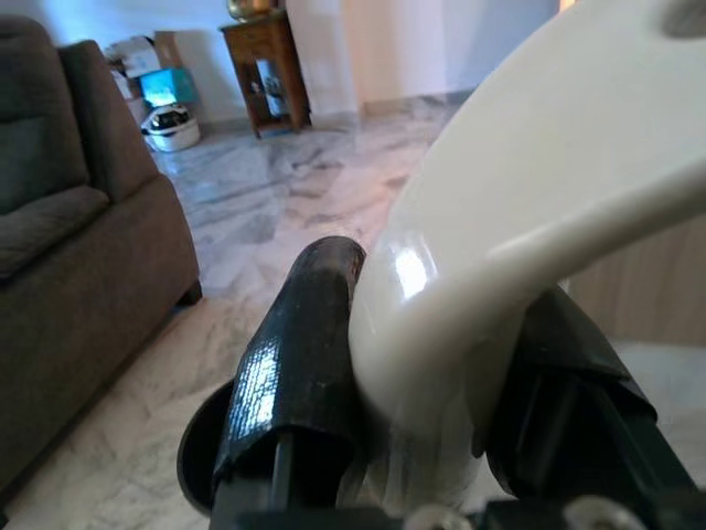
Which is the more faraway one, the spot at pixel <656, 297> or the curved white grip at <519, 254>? The spot at pixel <656, 297>
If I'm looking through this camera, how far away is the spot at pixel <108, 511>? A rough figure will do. Approx. 0.94 m
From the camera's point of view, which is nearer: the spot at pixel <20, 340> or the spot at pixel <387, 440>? The spot at pixel <387, 440>
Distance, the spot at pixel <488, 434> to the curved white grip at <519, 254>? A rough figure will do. Approx. 0.03 m
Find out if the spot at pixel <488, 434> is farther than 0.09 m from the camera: No
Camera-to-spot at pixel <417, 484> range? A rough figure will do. Approx. 0.07 m
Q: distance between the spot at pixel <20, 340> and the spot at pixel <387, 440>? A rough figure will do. Approx. 1.08 m
